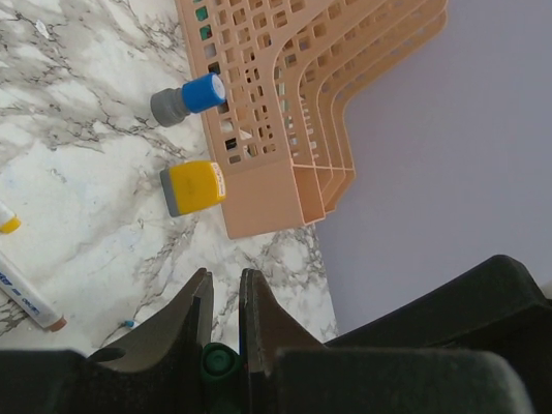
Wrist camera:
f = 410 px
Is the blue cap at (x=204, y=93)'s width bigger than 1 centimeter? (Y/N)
Y.
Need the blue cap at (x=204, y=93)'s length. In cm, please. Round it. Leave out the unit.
4
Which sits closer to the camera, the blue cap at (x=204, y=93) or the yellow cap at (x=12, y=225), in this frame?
yellow cap
